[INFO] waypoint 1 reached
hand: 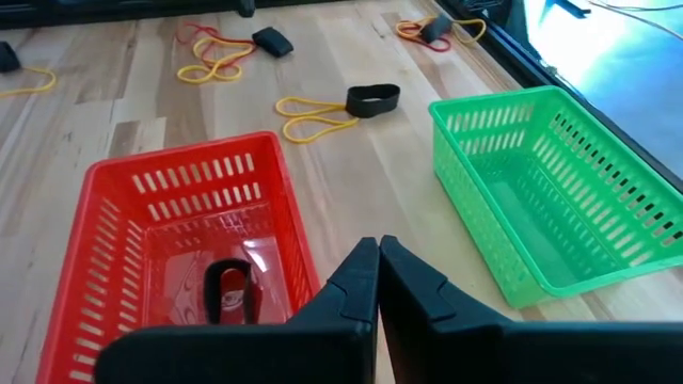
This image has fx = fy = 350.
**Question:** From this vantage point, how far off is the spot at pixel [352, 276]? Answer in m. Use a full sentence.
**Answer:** The z-distance from the camera to the spot at pixel [352, 276] is 0.075 m.

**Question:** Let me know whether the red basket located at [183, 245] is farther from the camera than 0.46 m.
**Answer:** No.

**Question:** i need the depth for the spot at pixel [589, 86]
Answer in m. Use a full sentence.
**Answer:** The distance between the lens and the spot at pixel [589, 86] is 1.909 m.

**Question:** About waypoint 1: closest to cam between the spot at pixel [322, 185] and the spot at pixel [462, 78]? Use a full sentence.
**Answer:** Measured from the camera, the closer of the spot at pixel [322, 185] and the spot at pixel [462, 78] is the spot at pixel [322, 185].

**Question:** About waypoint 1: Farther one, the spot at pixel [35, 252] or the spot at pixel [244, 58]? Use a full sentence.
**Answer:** Of the two, the spot at pixel [35, 252] and the spot at pixel [244, 58], the farther is the spot at pixel [244, 58].

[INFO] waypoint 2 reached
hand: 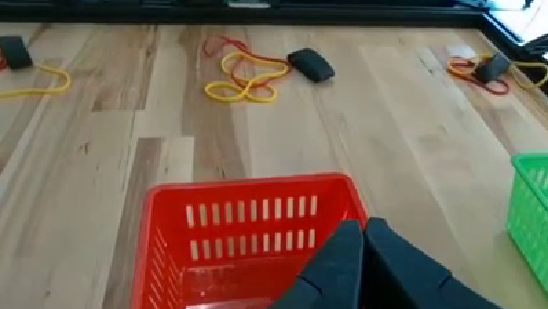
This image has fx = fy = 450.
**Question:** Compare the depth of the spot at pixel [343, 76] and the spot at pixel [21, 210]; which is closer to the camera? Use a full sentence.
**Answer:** Of the spot at pixel [343, 76] and the spot at pixel [21, 210], the shallower in depth is the spot at pixel [21, 210].

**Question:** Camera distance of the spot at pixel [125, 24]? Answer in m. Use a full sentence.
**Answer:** The spot at pixel [125, 24] is at a depth of 0.540 m.

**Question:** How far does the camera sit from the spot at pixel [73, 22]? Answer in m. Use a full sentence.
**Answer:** The distance between the lens and the spot at pixel [73, 22] is 0.536 m.

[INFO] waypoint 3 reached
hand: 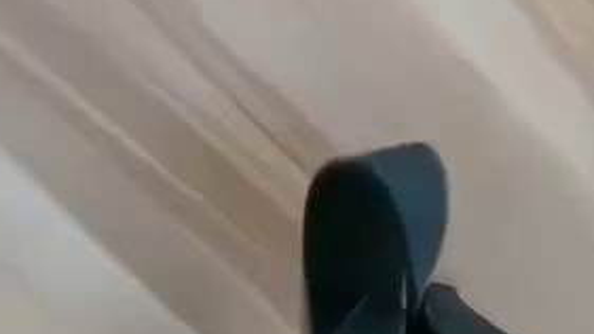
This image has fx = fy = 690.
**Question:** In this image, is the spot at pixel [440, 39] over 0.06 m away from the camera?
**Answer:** Yes.

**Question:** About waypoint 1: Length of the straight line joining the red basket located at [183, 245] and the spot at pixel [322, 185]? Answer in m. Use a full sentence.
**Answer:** The red basket located at [183, 245] and the spot at pixel [322, 185] are 0.109 m apart.

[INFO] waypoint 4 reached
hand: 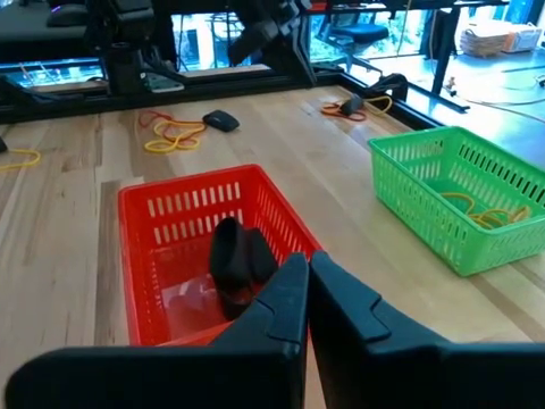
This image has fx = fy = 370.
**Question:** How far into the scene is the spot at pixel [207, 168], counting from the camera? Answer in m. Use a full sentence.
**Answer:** From the lens, the spot at pixel [207, 168] is about 0.423 m away.

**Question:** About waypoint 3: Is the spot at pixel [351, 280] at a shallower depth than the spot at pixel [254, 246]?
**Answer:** Yes.

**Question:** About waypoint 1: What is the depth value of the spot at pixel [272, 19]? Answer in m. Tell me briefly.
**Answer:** The depth of the spot at pixel [272, 19] is 0.459 m.

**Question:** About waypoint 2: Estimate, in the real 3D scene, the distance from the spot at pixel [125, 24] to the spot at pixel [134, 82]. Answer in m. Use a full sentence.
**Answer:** The spot at pixel [125, 24] and the spot at pixel [134, 82] are 0.136 m apart.

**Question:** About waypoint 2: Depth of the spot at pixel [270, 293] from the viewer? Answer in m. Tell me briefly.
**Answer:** The spot at pixel [270, 293] sits 0.259 m from the camera.

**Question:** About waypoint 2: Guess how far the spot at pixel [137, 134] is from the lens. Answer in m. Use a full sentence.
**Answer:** The camera is separated from the spot at pixel [137, 134] by 0.377 m.

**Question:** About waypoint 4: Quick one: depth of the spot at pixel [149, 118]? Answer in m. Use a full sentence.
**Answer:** Looking through the camera, the spot at pixel [149, 118] is about 0.546 m away.

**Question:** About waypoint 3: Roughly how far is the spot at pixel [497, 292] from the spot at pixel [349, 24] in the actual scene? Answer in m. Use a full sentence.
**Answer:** A string stretched from the spot at pixel [497, 292] to the spot at pixel [349, 24] would measure 0.071 m.

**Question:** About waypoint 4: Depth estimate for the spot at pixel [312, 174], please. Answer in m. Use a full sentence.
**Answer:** The distance from the camera to the spot at pixel [312, 174] is 0.410 m.

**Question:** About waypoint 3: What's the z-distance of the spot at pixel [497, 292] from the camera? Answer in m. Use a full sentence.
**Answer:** The estimated depth of the spot at pixel [497, 292] from the camera is 0.159 m.

